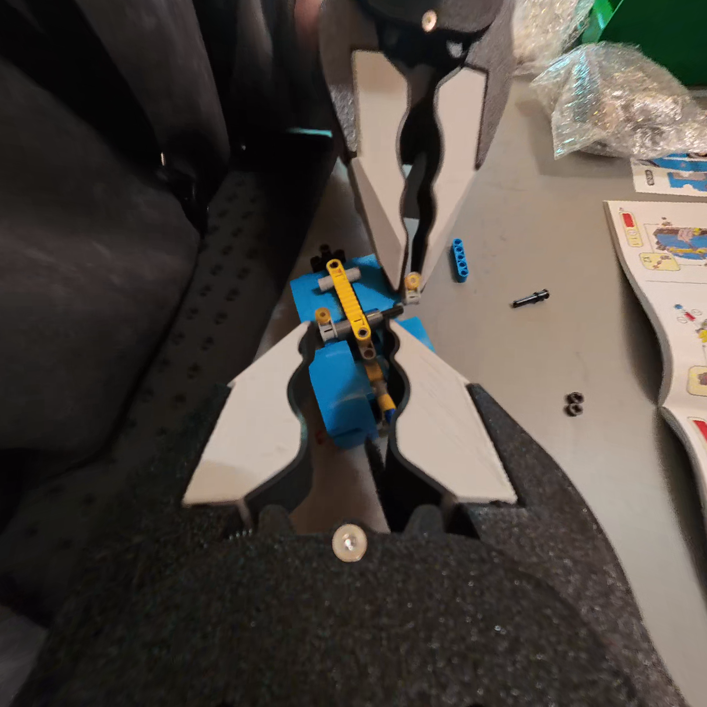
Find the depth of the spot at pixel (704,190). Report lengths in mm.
Approx. 249 mm.
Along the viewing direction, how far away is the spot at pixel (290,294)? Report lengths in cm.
Approx. 24.5 cm.
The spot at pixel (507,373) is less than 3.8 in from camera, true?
No.
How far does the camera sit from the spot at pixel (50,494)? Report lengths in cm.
Approx. 17.1 cm.
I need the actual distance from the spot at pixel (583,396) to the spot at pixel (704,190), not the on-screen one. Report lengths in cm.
Approx. 23.2 cm.
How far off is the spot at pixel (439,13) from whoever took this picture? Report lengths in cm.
Approx. 12.5 cm.
